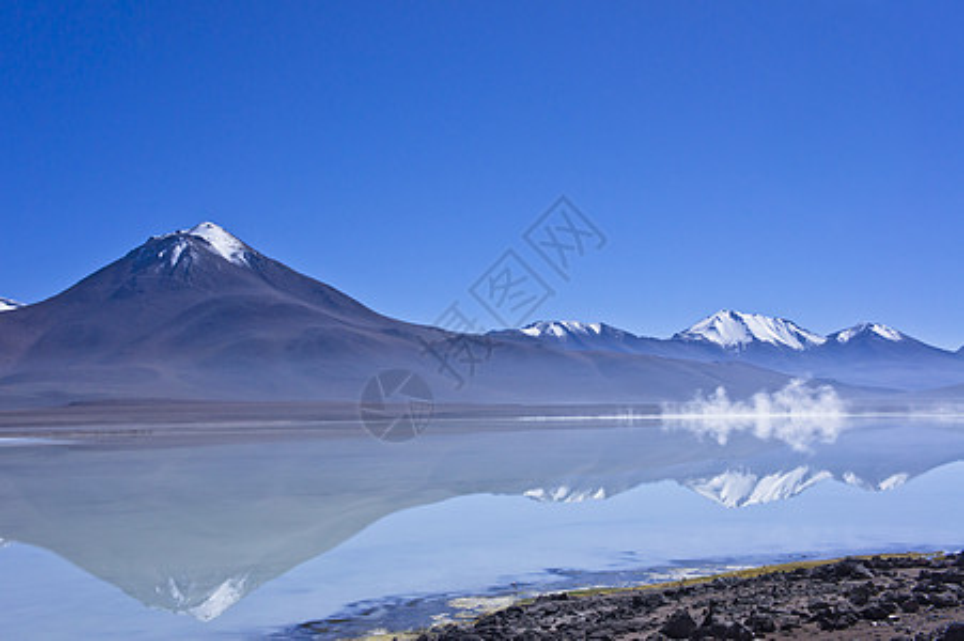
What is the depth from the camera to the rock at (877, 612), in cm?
821.9
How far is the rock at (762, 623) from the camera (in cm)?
790.2
